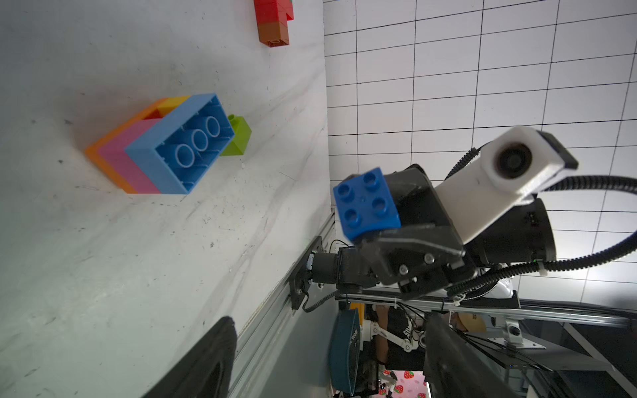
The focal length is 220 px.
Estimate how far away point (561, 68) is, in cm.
58.2
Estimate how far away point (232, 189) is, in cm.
25.5
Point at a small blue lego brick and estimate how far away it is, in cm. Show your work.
Position in the image: (366, 206)
Endpoints: (357, 176), (373, 230)
Apparent size = √((373 − 357)² + (230 − 176)²) = 56 px
True size ≈ 3.1 cm
Distance = focal length × true size ÷ apparent size = 220 × 3.1 ÷ 56 = 12.2 cm
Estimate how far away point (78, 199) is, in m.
0.12
